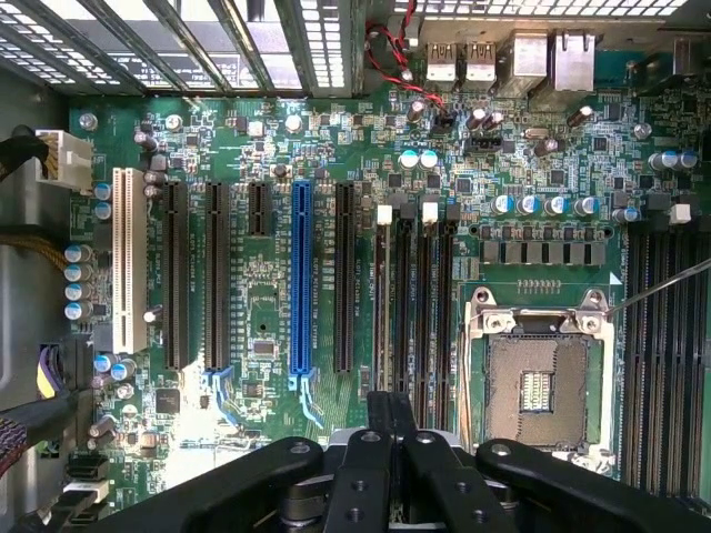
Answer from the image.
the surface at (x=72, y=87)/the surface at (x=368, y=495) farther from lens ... The surface at (x=72, y=87).
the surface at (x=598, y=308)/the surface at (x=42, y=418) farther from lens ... The surface at (x=598, y=308).
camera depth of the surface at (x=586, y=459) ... 215 mm.
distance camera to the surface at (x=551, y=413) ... 214 mm.
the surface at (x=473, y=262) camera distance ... 213 mm.
